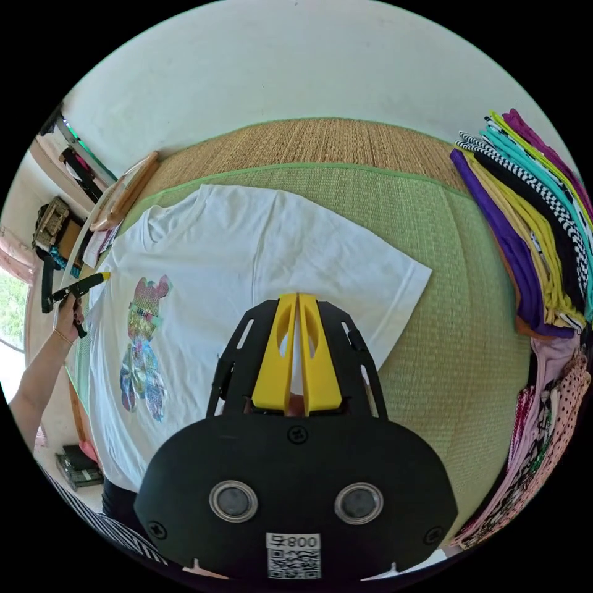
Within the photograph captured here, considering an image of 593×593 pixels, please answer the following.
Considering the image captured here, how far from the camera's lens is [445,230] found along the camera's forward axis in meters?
0.178

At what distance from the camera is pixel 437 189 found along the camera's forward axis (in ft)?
0.637

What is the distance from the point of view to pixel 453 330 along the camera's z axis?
0.500 feet
